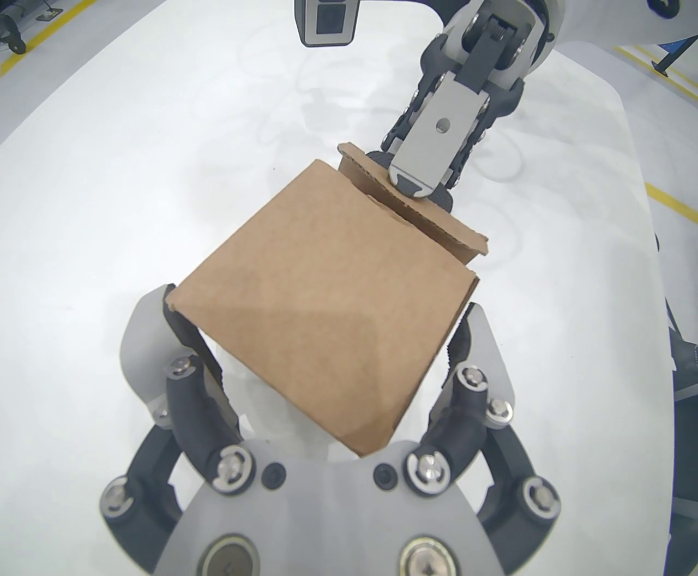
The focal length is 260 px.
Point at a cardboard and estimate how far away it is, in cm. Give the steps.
Position in the image: (340, 291)
Edges: (254, 215), (434, 356)
Size in pixels = √((434 - 254)² + (356 - 215)²) = 229 px
Real size ≈ 8.7 cm
Depth = focal length × real size / size in pixels = 260 × 8.7 / 229 = 9.9 cm
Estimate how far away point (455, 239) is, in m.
0.11
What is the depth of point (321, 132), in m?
0.22
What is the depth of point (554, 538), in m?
0.15
